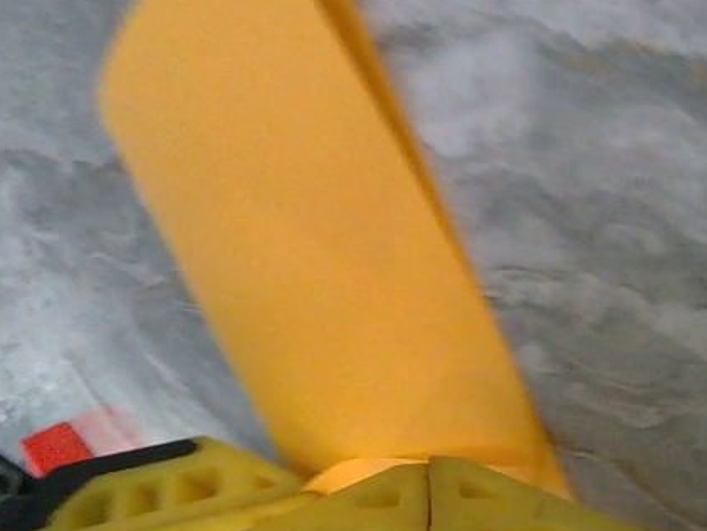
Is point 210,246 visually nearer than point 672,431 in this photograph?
No

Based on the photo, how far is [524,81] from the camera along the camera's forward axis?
0.078 meters

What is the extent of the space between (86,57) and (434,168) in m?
0.147

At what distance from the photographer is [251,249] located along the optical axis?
149 mm

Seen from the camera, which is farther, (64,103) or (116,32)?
(64,103)

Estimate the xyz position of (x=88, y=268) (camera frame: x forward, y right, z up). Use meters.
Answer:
(0.285, -0.109, -0.001)

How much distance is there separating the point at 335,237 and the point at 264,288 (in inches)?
1.38

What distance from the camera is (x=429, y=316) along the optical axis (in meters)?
0.107

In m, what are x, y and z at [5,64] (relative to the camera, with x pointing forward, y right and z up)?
(0.282, -0.142, 0.083)

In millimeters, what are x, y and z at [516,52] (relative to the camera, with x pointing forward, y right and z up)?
(78, 20, 26)

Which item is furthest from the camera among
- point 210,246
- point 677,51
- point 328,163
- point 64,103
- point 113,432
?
point 113,432

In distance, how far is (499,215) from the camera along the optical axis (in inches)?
3.50

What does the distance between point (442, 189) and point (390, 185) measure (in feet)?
0.034

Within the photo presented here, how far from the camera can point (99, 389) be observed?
349mm

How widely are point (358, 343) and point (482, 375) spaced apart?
1.26 inches

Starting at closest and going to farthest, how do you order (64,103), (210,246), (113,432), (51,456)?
(210,246) < (64,103) < (113,432) < (51,456)

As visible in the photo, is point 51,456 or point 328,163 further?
point 51,456

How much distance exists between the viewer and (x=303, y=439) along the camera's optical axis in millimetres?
164

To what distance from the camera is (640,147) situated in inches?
2.70

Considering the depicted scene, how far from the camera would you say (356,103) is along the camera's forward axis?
103 millimetres

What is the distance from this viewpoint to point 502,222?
3.50 inches

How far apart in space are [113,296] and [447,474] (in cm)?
21.1
